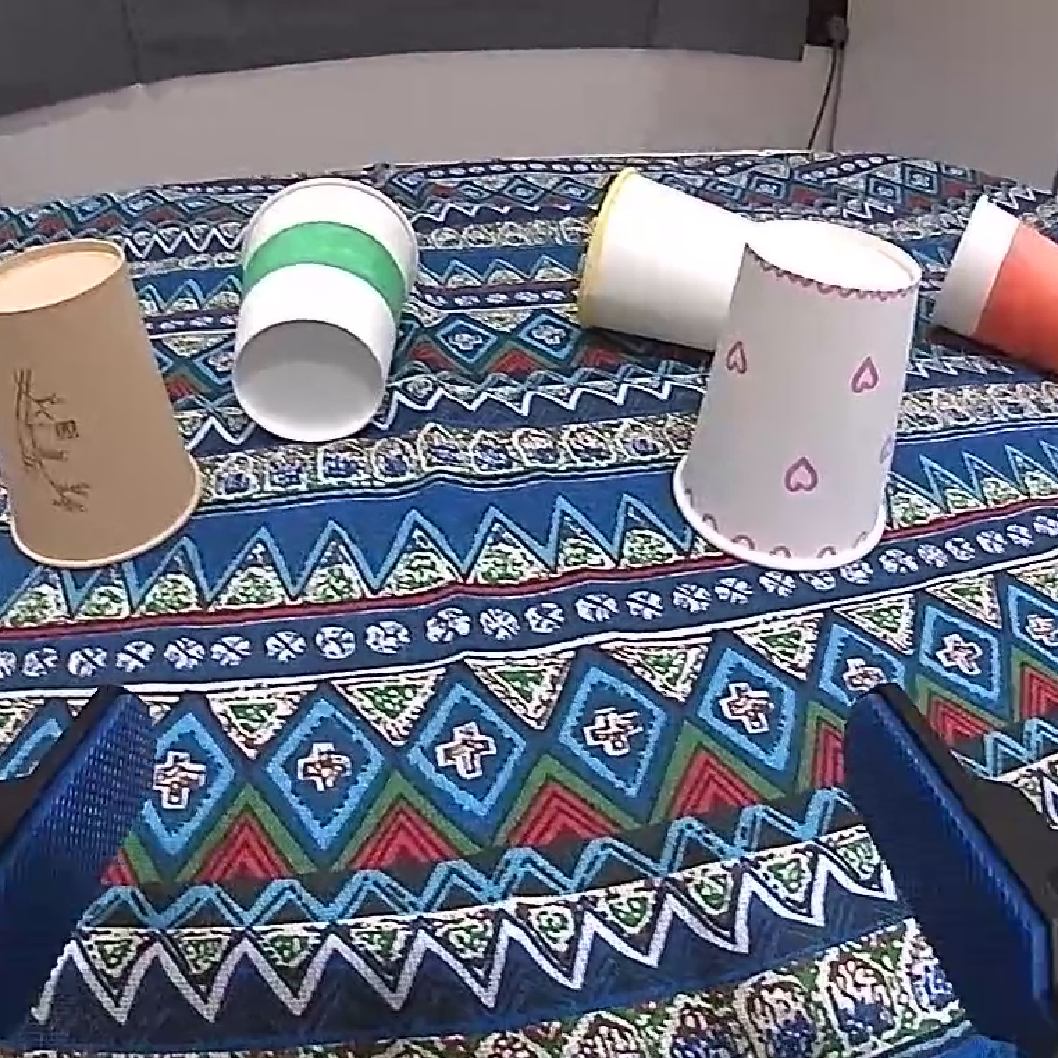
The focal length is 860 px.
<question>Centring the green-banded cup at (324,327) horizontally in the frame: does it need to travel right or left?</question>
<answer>right</answer>
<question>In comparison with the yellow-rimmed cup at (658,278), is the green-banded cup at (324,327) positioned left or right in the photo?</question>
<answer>left</answer>
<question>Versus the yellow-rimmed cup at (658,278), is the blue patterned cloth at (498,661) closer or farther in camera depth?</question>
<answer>closer</answer>
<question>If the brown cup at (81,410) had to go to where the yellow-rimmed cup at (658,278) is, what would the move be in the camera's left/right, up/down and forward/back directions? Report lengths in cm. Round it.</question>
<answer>18 cm right; 6 cm up; 11 cm forward</answer>
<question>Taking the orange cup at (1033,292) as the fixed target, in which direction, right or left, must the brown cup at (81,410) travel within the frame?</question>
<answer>right</answer>
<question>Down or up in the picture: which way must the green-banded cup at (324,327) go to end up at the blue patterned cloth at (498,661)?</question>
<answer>down</answer>
